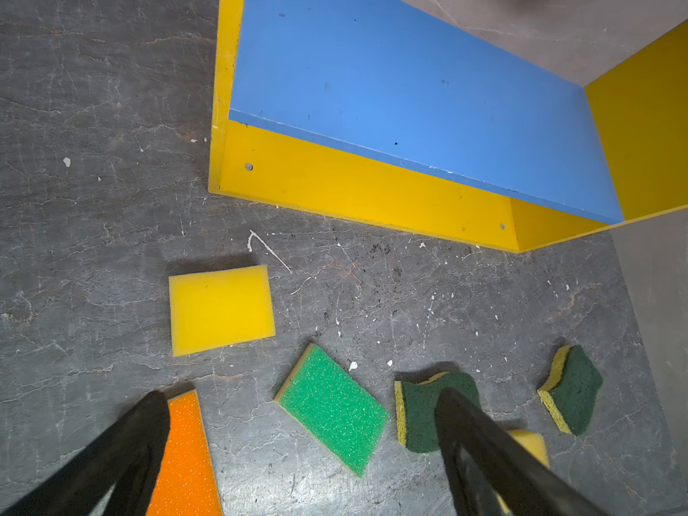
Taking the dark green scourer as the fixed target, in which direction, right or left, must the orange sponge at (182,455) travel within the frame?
right
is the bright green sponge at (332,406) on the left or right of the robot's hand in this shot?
right
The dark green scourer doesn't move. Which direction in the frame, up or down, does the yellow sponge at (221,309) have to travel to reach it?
down
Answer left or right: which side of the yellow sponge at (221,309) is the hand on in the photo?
right
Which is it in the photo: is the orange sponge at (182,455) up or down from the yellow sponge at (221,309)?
down
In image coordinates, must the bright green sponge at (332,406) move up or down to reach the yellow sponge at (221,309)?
up
